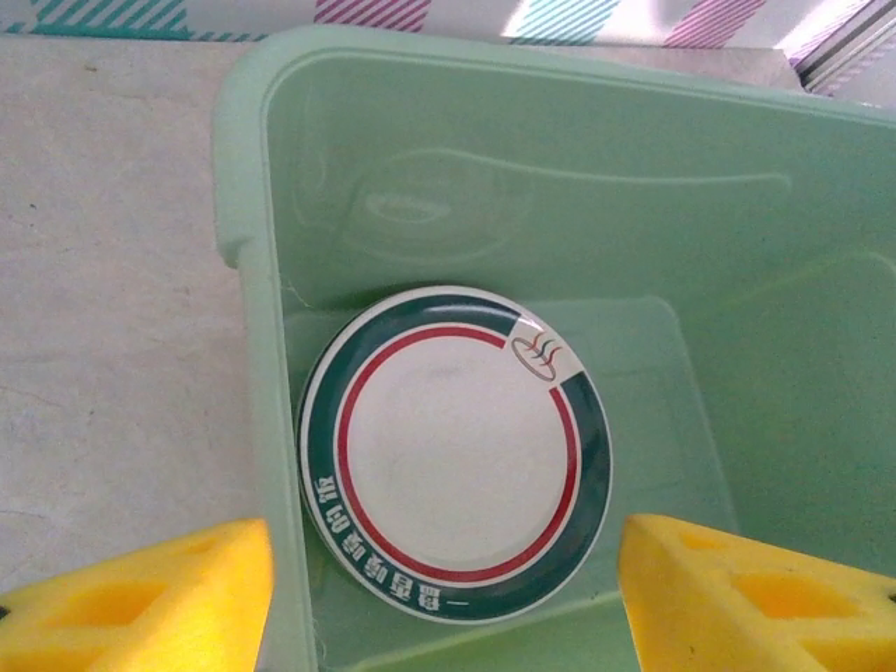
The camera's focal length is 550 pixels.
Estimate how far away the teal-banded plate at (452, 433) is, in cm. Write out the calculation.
Physical size ≈ 17.8 cm
Edge pixels: (436, 287), (473, 622)
Apparent size = sqrt((473 - 436)^2 + (622 - 287)^2) = 337 px
Distance from the camera = focal length * physical size / apparent size = 550 * 17.8 / 337 = 29.1 cm
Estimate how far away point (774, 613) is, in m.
0.068
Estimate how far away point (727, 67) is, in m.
0.571
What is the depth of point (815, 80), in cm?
64.4
